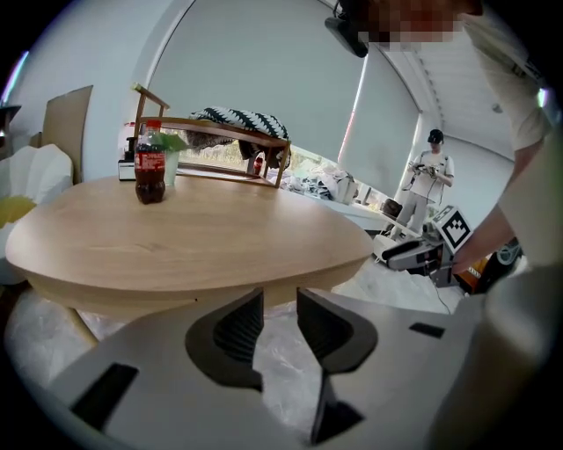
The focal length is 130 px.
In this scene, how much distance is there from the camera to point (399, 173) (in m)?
1.739

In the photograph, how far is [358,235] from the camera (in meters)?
0.358

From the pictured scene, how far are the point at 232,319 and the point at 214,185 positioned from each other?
0.452m

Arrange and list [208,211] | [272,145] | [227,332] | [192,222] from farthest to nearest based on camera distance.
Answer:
1. [272,145]
2. [208,211]
3. [192,222]
4. [227,332]

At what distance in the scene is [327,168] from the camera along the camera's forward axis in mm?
1189

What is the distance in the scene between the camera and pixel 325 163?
1.211 metres

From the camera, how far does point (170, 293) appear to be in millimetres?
94

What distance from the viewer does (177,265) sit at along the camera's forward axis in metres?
0.118

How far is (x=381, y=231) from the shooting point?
200.9 cm

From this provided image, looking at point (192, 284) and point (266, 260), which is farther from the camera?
point (266, 260)

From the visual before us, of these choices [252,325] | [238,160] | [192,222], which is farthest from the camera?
[238,160]

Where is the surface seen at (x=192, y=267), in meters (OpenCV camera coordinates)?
(-0.094, 0.045, 0.124)

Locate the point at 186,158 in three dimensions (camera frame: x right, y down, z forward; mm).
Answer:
(-773, -549, 891)

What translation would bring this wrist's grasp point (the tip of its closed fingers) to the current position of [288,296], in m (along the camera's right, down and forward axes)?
(0.005, 0.056, 0.079)

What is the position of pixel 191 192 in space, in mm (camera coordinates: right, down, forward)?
(-237, -87, 311)

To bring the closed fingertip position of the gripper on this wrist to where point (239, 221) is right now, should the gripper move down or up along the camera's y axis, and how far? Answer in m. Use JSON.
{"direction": "up", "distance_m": 0.062}

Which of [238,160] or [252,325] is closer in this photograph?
[252,325]

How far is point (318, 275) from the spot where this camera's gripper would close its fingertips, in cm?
9.5

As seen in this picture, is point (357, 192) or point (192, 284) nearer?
point (192, 284)

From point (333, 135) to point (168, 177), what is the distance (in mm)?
1353

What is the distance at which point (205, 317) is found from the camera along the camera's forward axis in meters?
0.068

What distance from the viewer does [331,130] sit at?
1.054 m

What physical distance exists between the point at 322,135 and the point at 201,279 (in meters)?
1.365

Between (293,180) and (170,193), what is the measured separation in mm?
897

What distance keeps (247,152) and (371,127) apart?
1.485m

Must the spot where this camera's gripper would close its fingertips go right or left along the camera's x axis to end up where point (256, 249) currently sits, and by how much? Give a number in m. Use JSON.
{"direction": "left", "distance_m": 0.042}

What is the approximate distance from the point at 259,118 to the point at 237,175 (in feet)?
1.451
